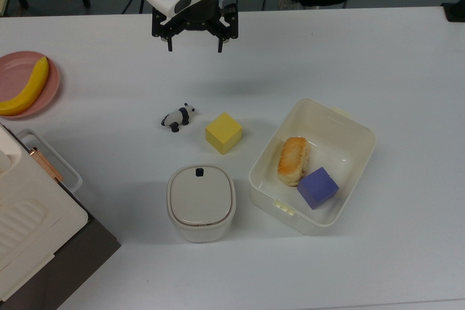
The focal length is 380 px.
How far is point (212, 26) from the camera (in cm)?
64.6
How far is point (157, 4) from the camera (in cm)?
51.9
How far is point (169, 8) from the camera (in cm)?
51.5
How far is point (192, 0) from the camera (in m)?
0.536
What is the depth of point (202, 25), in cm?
63.7
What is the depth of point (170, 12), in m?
0.522
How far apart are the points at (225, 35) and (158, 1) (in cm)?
18.9
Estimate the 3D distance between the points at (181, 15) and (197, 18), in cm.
2.7
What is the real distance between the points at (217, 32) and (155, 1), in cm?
16.1
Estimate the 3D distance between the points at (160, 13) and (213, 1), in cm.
9.8
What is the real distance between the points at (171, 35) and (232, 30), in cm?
10.8
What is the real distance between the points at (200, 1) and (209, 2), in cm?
1.5
